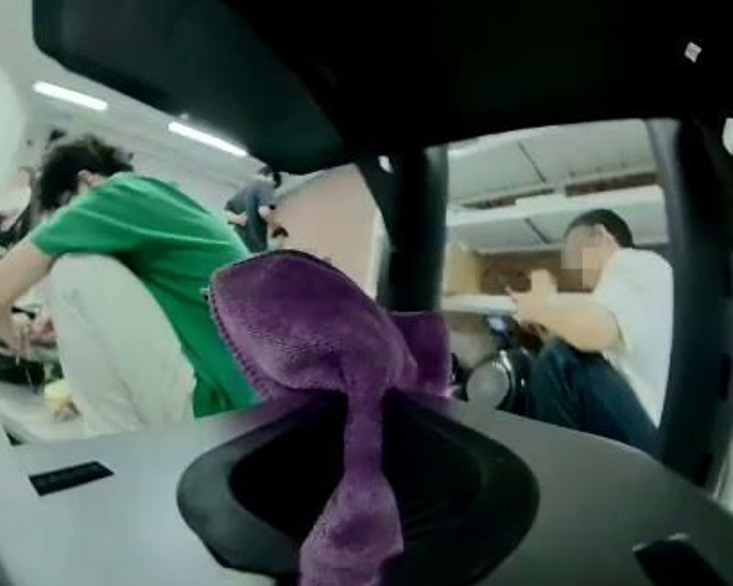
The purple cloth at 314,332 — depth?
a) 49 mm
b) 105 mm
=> b) 105 mm
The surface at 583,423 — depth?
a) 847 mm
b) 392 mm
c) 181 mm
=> b) 392 mm
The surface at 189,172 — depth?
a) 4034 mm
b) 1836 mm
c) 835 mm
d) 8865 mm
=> a) 4034 mm
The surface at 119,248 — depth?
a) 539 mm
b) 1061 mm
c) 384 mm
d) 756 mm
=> c) 384 mm
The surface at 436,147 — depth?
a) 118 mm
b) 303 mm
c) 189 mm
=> c) 189 mm
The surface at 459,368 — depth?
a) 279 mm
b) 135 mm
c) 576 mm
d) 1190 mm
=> d) 1190 mm
